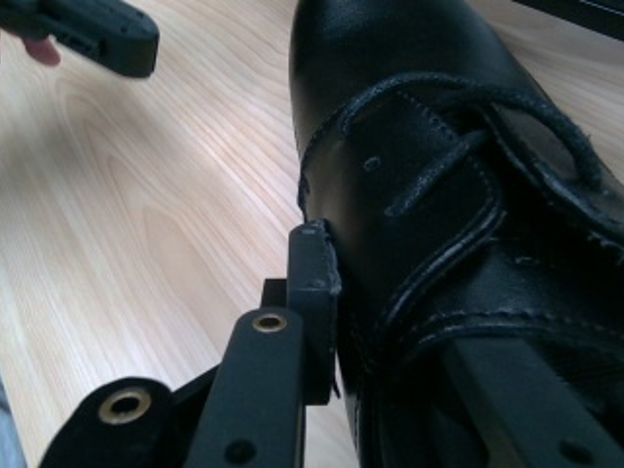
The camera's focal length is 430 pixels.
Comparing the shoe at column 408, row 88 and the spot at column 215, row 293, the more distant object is the spot at column 215, row 293.
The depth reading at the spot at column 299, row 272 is 0.082m.
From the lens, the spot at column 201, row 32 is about 0.303m away.
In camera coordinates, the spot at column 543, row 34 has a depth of 0.210m.
